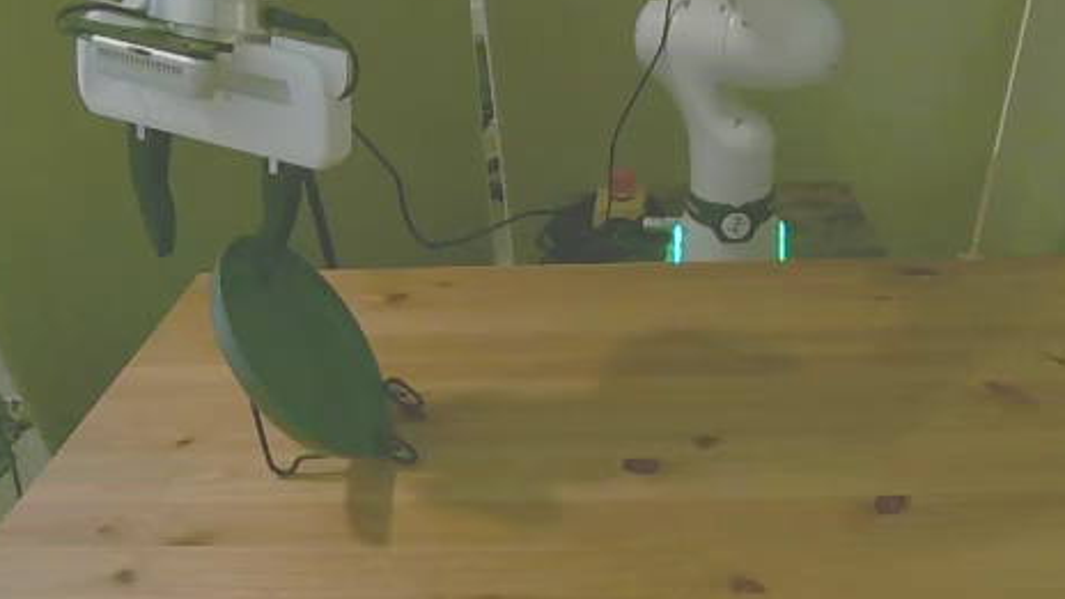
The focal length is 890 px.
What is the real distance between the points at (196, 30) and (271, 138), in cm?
8.0
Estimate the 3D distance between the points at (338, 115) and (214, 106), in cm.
8.6
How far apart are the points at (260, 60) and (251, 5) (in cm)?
3.4
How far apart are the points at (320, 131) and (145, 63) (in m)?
0.137
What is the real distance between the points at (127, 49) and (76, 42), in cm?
3.6
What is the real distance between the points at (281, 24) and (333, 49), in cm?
4.0
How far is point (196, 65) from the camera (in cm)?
60.1
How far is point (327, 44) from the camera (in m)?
0.583
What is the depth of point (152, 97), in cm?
61.6
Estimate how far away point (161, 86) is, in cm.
61.1
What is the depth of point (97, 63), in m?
0.619
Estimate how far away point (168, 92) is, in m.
0.611
